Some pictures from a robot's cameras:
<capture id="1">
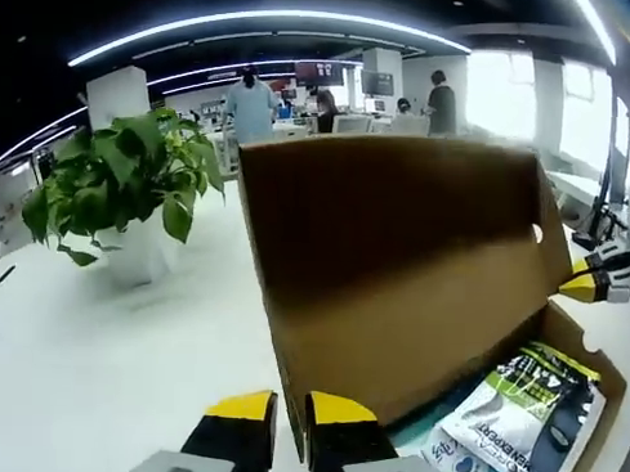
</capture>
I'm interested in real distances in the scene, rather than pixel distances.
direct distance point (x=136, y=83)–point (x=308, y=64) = 365 centimetres
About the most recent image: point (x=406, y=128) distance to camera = 294 centimetres
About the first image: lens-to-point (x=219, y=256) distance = 48 centimetres
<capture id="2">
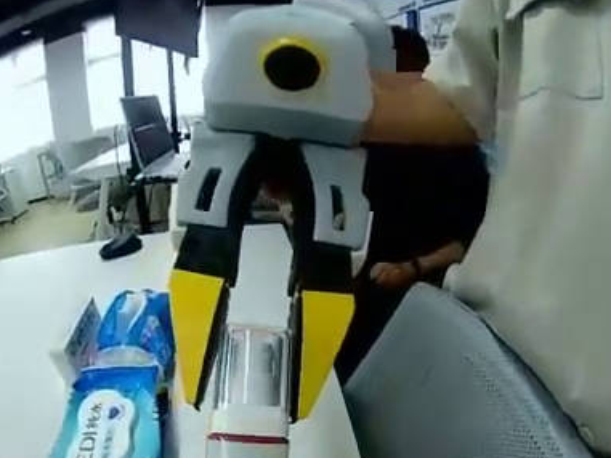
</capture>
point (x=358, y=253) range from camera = 14 centimetres
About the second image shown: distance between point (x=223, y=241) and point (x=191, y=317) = 3 centimetres
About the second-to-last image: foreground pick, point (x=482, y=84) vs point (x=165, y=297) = point (x=165, y=297)
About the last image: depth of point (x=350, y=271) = 13 centimetres
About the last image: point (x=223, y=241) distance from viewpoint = 13 centimetres
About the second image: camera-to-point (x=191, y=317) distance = 11 centimetres
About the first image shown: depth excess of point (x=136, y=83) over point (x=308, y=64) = 109 centimetres
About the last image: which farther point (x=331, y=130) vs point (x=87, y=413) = point (x=87, y=413)
